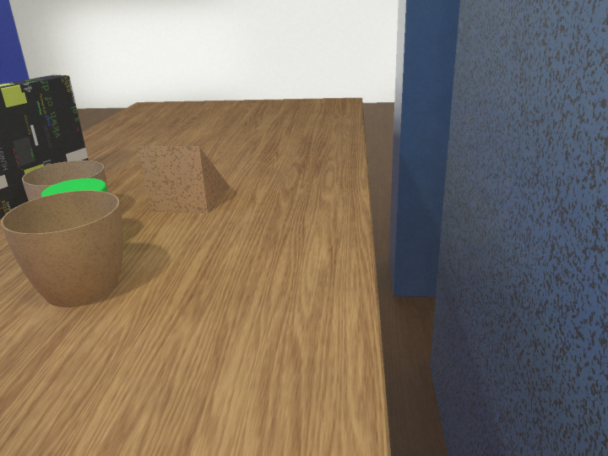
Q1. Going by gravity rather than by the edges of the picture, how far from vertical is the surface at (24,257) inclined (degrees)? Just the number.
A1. 6

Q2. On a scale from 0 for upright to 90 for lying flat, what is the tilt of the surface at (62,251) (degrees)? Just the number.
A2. 4

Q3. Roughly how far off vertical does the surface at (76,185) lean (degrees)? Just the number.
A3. 90

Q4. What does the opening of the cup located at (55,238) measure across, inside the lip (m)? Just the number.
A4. 0.091

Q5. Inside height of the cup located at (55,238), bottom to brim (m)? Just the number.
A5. 0.076

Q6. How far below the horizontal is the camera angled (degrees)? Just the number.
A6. 25

